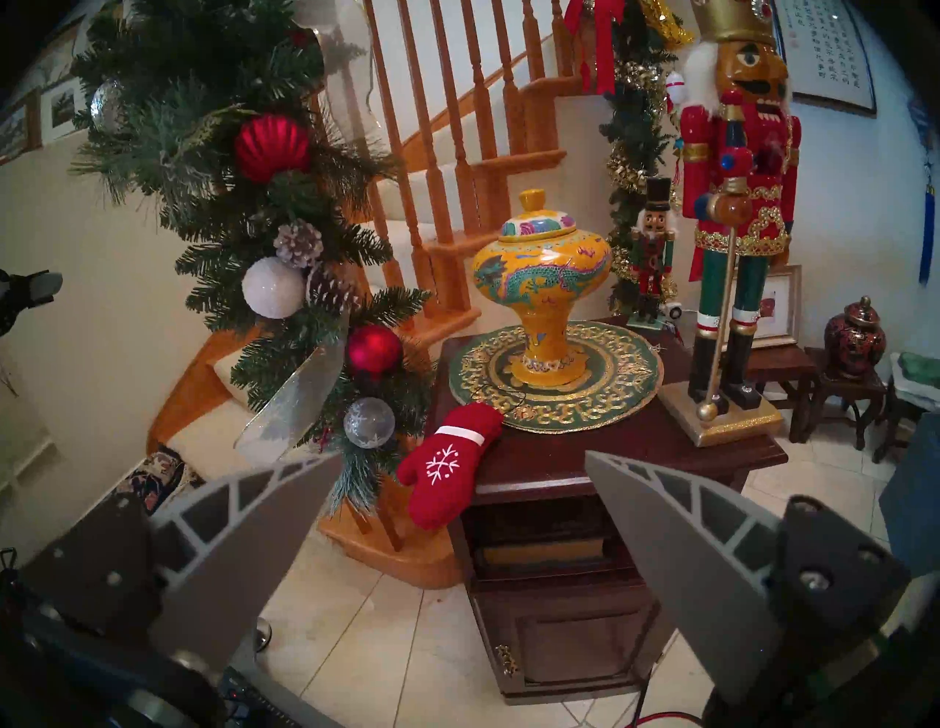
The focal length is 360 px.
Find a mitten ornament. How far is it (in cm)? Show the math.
Location: (448, 464)
Opposite edges: (407, 510), (503, 415)
Span in pixels = √((503 − 407)² + (510 − 415)²) = 135 px
True span ≈ 12.2 cm
Depth = focal length × true span ÷ span in pixels = 360 × 12.2 ÷ 135 = 32.5 cm
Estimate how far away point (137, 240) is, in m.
1.232
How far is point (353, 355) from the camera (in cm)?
46.3
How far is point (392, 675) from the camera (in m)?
0.709
